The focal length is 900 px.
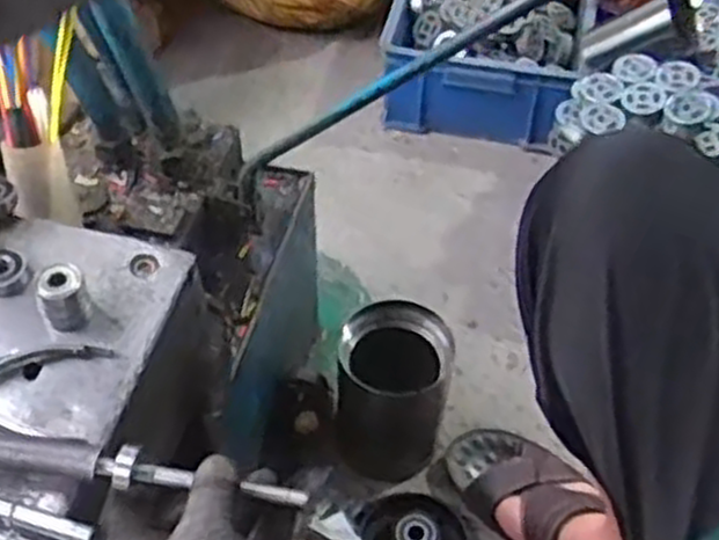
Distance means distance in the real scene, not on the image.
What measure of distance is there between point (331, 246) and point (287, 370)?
0.338 meters

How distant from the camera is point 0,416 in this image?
0.533 m

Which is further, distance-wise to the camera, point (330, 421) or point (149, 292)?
point (330, 421)

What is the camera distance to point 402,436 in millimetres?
1022

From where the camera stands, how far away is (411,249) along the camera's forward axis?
127.6 centimetres

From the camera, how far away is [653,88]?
112.1cm

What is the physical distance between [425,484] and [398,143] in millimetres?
588

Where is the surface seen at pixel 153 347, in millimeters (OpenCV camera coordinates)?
(-132, 49, 577)

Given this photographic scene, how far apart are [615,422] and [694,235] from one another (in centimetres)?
12.6

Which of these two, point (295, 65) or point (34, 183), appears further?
point (295, 65)

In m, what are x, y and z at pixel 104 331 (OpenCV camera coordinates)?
(-0.165, 0.040, 0.585)

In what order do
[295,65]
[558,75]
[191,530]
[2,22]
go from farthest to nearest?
[295,65], [558,75], [191,530], [2,22]

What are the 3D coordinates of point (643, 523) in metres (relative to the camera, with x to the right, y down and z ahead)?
(0.184, 0.164, 0.582)

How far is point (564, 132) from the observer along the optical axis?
113.2 cm

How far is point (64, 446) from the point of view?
1.675ft

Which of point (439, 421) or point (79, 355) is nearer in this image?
point (79, 355)

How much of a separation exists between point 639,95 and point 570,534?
557 mm

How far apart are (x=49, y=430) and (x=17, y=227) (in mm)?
181

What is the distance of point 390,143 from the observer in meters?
1.401

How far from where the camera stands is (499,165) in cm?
137.0

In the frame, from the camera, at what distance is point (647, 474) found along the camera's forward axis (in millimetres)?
579

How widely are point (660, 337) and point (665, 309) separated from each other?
18 mm

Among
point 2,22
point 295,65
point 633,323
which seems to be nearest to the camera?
point 2,22
